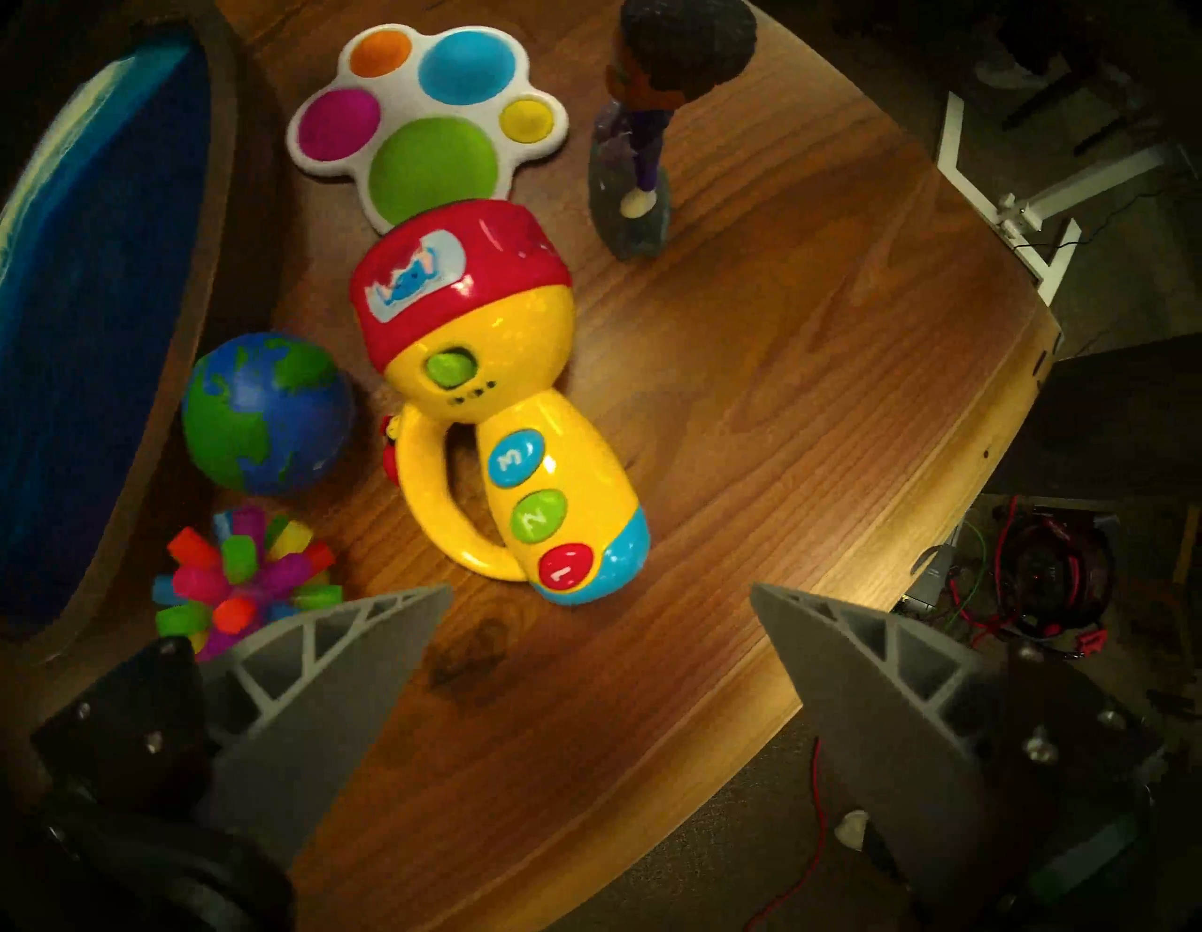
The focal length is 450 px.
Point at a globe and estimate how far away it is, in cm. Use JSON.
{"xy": [269, 402], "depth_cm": 14.2}
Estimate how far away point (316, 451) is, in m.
0.158
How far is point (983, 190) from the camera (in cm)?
103.0
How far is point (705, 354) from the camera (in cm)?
21.5
